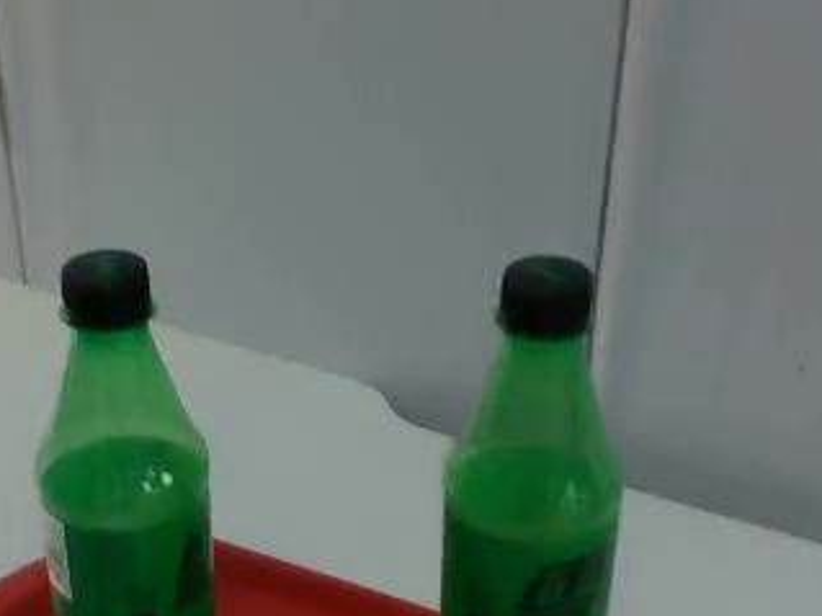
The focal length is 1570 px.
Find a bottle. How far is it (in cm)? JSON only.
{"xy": [124, 454], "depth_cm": 52.8}
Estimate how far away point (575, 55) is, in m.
0.75
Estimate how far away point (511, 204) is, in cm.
81.2
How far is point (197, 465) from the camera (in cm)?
54.4
